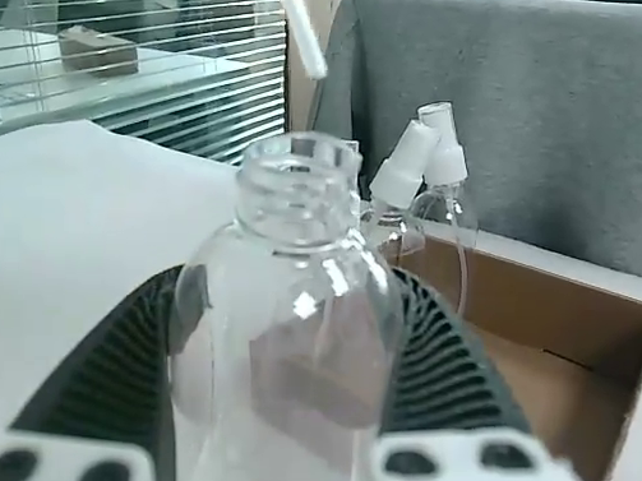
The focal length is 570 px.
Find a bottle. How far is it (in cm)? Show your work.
Position in the image: (285, 329)
Edge pixels: (171, 315), (401, 315)
Size in the image = 401 - 171 = 230 px
True size: about 4.4 cm
Depth = focal length * true size / size in the image = 570 * 4.4 / 230 = 10.9 cm
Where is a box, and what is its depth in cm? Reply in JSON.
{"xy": [572, 345], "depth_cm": 33.3}
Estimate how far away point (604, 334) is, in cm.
32.0
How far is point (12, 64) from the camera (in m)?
0.755
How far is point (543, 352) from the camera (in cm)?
34.5
